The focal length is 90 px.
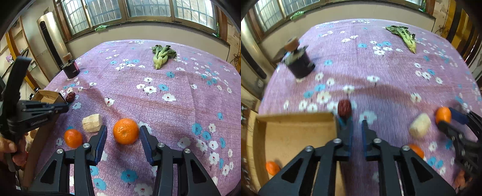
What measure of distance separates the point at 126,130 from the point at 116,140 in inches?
1.33

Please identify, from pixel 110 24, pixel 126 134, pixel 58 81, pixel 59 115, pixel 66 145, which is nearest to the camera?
pixel 126 134

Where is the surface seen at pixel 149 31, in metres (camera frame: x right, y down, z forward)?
(0.318, -0.852, 0.821)

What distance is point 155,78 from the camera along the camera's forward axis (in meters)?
0.208

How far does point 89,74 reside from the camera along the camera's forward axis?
283mm

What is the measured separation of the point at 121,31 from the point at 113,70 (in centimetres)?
109.8

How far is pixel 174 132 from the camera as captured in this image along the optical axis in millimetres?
122

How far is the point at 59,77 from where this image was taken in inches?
13.14

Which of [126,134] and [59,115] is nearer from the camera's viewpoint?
[126,134]

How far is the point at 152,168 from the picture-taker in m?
0.098

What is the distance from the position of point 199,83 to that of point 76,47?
6.623 ft

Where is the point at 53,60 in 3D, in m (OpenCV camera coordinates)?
(-1.505, -0.937, 1.414)

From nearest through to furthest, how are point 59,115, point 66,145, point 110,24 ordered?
point 66,145 → point 59,115 → point 110,24

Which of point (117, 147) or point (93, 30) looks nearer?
point (117, 147)

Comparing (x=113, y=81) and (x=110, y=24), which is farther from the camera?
(x=110, y=24)

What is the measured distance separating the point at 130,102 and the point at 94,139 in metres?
0.107

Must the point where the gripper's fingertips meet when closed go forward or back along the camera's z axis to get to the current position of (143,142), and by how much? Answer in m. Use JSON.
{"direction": "back", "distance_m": 0.035}

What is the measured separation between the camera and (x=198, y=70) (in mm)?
205

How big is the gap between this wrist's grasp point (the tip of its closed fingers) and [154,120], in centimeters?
5.2

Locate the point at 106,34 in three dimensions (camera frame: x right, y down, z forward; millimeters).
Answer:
(-248, -1004, 1067)

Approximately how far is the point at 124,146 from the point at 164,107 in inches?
3.71

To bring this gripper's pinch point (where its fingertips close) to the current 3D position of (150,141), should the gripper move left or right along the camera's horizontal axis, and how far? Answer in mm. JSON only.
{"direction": "right", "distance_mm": 26}

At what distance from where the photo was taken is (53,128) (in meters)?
0.174

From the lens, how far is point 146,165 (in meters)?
0.103

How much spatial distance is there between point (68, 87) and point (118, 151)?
254 millimetres

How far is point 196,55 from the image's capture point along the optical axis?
0.265 meters

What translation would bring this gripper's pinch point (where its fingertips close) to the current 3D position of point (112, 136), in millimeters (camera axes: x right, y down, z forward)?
(-18, 15, 10)
